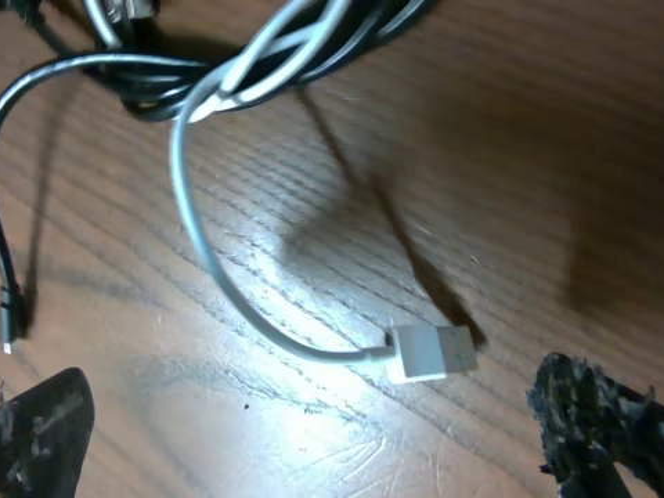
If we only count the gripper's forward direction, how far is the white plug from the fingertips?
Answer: About 23mm
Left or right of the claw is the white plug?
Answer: Right
